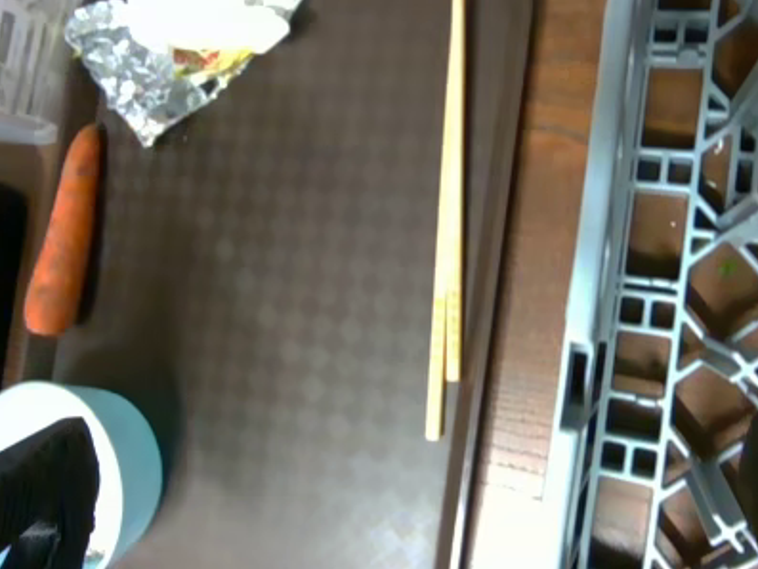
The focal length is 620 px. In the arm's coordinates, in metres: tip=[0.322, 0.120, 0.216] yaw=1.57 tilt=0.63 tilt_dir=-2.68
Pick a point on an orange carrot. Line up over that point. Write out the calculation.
Orange carrot: at (56, 285)
Spot straight below the gripper: (566, 369)
Error right in the image: about -0.302 m
Error up in the image: about 0.042 m
Image right, in the arm's axes = (cos(yaw), sin(yaw)) = (cos(1.57), sin(1.57)) = (0.001, 1.000)
Image up, in the arm's axes = (-sin(yaw), cos(yaw)) = (-1.000, 0.001)
Move = error right * image right + error up * image up = -0.302 * (0.001, 1.000) + 0.042 * (-1.000, 0.001) = (-0.042, -0.302) m
Goal = tip + move = (0.322, 0.120) + (-0.042, -0.302) = (0.280, -0.182) m
Length of the move = sqrt((-0.042)^2 + (-0.302)^2) = 0.305 m
Already lined up (within 0.02 m)? 0.305 >= 0.02, so no
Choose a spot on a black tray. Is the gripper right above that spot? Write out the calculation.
Black tray: at (251, 329)
Spot straight below the gripper: (566, 369)
Error right in the image: about -0.179 m
Error up in the image: about 0.017 m
Image right, in the arm's axes = (cos(yaw), sin(yaw)) = (cos(1.57), sin(1.57)) = (0.001, 1.000)
Image up, in the arm's axes = (-sin(yaw), cos(yaw)) = (-1.000, 0.001)
Move = error right * image right + error up * image up = -0.179 * (0.001, 1.000) + 0.017 * (-1.000, 0.001) = (-0.017, -0.179) m
Goal = tip + move = (0.322, 0.120) + (-0.017, -0.179) = (0.305, -0.059) m
Length of the move = sqrt((-0.017)^2 + (-0.179)^2) = 0.180 m
Lined up (within 0.02 m)? 0.180 >= 0.02, so no
